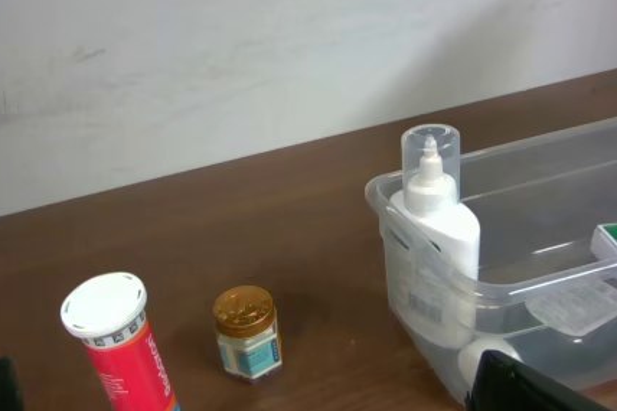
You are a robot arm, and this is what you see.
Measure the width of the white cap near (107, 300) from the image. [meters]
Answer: 0.032 meters.
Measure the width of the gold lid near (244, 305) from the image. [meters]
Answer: 0.037 meters.
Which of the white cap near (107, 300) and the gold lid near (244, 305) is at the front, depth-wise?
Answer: The white cap.
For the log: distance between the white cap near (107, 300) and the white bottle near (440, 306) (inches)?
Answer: 7.3 inches.
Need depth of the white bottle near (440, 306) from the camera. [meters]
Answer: 0.267 meters.
